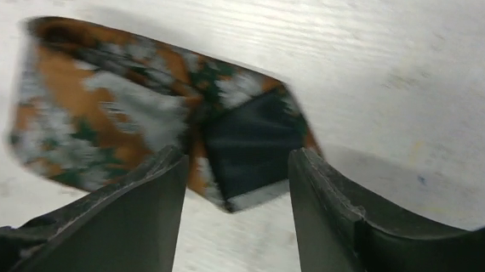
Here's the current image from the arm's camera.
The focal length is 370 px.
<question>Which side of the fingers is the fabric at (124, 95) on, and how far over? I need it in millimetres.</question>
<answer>left by 51 mm</answer>
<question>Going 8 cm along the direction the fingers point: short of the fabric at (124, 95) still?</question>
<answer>no</answer>
